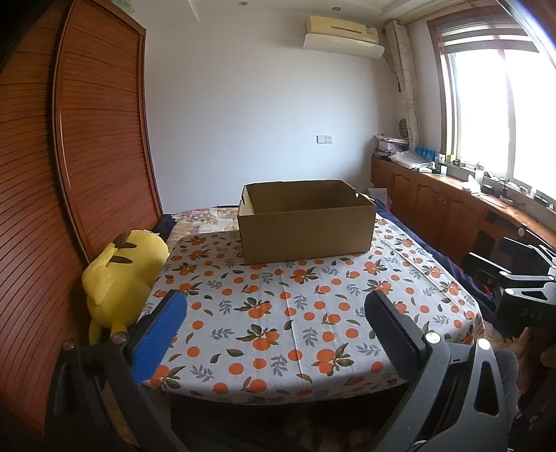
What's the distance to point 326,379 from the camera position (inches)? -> Somewhere near 9.1 inches.
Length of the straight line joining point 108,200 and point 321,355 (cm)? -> Best guess: 94.6 centimetres.
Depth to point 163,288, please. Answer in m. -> I'd estimate 0.405 metres.
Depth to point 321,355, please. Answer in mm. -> 267 millimetres, roughly.
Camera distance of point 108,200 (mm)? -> Somewhere near 698 millimetres.
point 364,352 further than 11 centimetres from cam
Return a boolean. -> True
